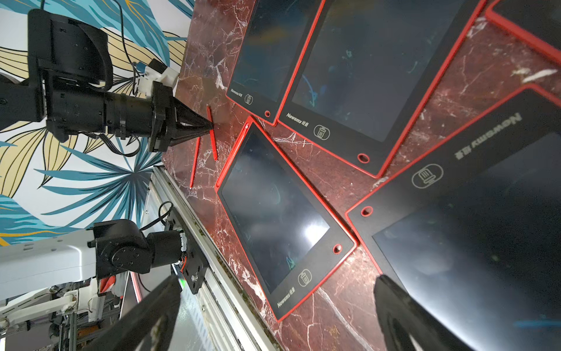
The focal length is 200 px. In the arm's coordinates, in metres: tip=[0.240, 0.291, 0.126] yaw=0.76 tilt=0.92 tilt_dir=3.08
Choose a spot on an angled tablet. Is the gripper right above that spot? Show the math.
Angled tablet: pixel (297, 242)
Where the gripper would land: (361, 248)
Offset right in the image ≈ -0.073 m
Offset up in the image ≈ -0.004 m
Image right, in the arm's axes = (cos(yaw), sin(yaw)) = (cos(0.76), sin(0.76)) = (0.725, 0.689)
Image up, in the arm's axes = (-sin(yaw), cos(yaw)) = (-0.689, 0.725)
Move = offset right × image right + offset up × image up = -0.073 × (0.725, 0.689) + (-0.004) × (-0.689, 0.725) = (-0.050, -0.053) m
Target = tip + move = (0.240, 0.291) + (-0.050, -0.053) = (0.190, 0.238) m
Length of the move = √((-0.050)² + (-0.053)²) = 0.073 m
Lined up (within 0.02 m)? 0.073 ≥ 0.02, so no
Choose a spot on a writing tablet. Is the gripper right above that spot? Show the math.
Writing tablet: pixel (382, 48)
Where the gripper would land: (361, 248)
Offset right in the image ≈ 0.032 m
Offset up in the image ≈ 0.166 m
Image right, in the arm's axes = (cos(yaw), sin(yaw)) = (cos(0.76), sin(0.76)) = (0.725, 0.689)
Image up, in the arm's axes = (-sin(yaw), cos(yaw)) = (-0.689, 0.725)
Move = offset right × image right + offset up × image up = 0.032 × (0.725, 0.689) + 0.166 × (-0.689, 0.725) = (-0.091, 0.142) m
Target = tip + move = (0.240, 0.291) + (-0.091, 0.142) = (0.149, 0.433) m
Length of the move = √((-0.091)² + 0.142²) = 0.169 m
Lined up (within 0.02 m)? 0.169 ≥ 0.02, so no
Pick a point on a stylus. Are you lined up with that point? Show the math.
Stylus: pixel (209, 115)
Where the gripper would land: (361, 248)
Offset right in the image ≈ -0.282 m
Offset up in the image ≈ 0.201 m
Image right, in the arm's axes = (cos(yaw), sin(yaw)) = (cos(0.76), sin(0.76)) = (0.725, 0.689)
Image up, in the arm's axes = (-sin(yaw), cos(yaw)) = (-0.689, 0.725)
Move = offset right × image right + offset up × image up = -0.282 × (0.725, 0.689) + 0.201 × (-0.689, 0.725) = (-0.343, -0.049) m
Target = tip + move = (0.240, 0.291) + (-0.343, -0.049) = (-0.103, 0.242) m
Length of the move = √((-0.343)² + (-0.049)²) = 0.346 m
Lined up (within 0.02 m)? 0.346 ≥ 0.02, so no
